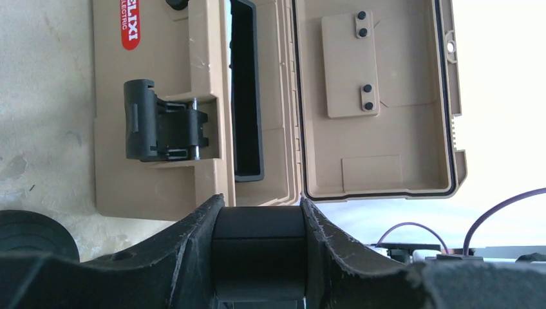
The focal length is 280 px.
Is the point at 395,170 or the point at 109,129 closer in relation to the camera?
the point at 109,129

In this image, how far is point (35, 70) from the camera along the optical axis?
0.828ft

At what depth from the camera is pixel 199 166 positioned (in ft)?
0.709

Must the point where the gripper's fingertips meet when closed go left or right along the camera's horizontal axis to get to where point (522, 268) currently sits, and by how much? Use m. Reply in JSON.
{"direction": "right", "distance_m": 0.038}

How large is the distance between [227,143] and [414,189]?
33.7 cm

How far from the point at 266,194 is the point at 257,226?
317mm

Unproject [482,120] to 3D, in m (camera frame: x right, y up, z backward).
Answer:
(0.419, 0.075, -0.558)

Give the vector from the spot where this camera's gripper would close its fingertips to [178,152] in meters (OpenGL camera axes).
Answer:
(-0.073, 0.028, -0.078)

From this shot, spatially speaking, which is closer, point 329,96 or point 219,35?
point 219,35

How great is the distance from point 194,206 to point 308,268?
0.551 ft

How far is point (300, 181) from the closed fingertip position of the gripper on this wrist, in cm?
29.6

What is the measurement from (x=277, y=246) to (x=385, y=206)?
2.491ft

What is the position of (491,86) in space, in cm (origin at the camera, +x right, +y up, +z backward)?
(43.1, 14.1, -54.9)

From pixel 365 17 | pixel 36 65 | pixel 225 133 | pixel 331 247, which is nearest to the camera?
pixel 331 247

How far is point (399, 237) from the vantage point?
0.786m

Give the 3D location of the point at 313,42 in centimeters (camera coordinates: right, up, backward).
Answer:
(6.2, 19.7, -47.4)

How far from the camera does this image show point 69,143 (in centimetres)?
27.8

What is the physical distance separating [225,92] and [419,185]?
1.155 ft

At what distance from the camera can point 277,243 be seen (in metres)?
0.112

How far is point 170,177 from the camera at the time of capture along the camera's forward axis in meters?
0.251

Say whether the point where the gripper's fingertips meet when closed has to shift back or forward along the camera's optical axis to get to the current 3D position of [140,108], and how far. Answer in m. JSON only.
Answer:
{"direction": "forward", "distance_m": 0.026}

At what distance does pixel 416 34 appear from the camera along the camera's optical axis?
1.428 feet

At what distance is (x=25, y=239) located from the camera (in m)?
0.228

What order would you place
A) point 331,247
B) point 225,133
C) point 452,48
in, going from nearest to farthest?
1. point 331,247
2. point 225,133
3. point 452,48

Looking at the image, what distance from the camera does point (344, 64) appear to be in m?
0.456

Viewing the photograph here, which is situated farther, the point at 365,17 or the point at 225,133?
the point at 365,17

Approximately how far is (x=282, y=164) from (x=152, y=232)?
8.21 inches
